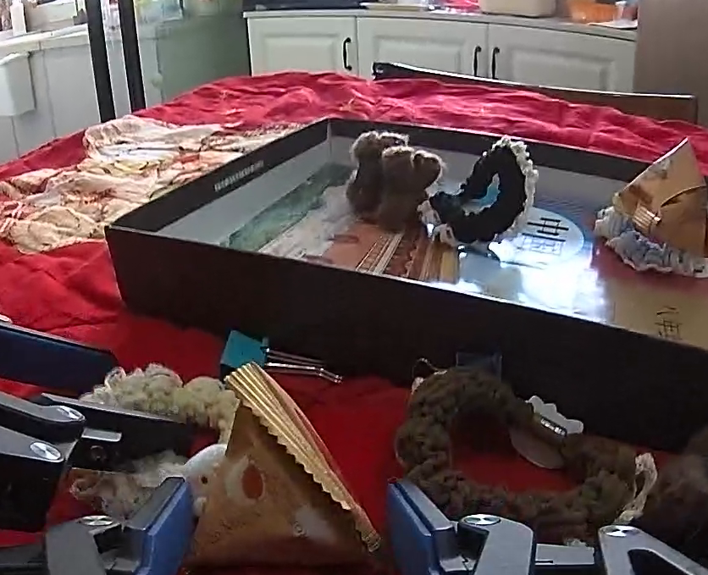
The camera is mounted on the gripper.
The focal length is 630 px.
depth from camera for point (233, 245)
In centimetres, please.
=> Point (233, 245) appears at a camera distance of 32.8 cm.
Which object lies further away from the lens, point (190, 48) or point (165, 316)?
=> Checking point (190, 48) against point (165, 316), the farther from the camera turns out to be point (190, 48).
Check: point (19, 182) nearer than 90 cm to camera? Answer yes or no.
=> yes
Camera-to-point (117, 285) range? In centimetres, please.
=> The distance from the camera to point (117, 285) is 30.4 cm.
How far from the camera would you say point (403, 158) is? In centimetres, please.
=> Along the camera's viewing axis, point (403, 158) is 32.7 cm out.
